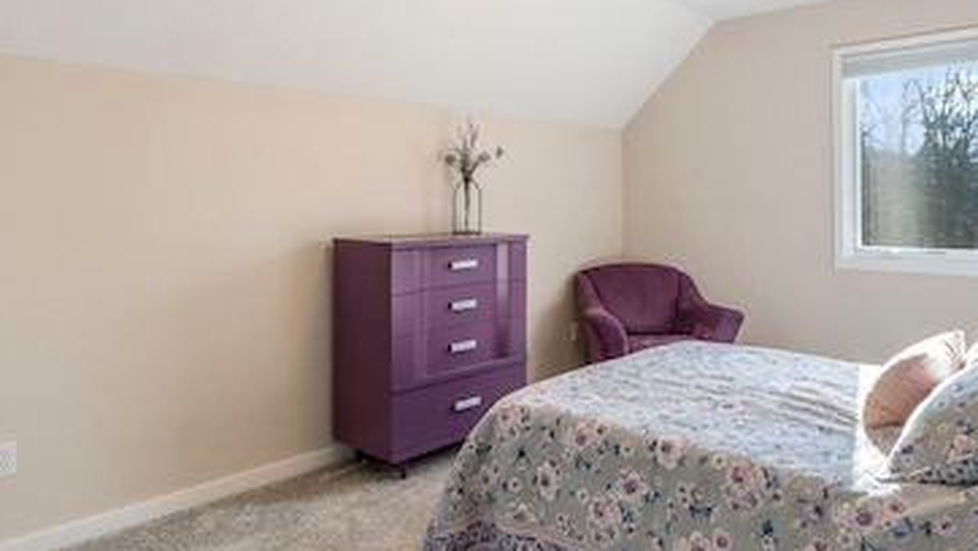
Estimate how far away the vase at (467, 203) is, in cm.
420.3
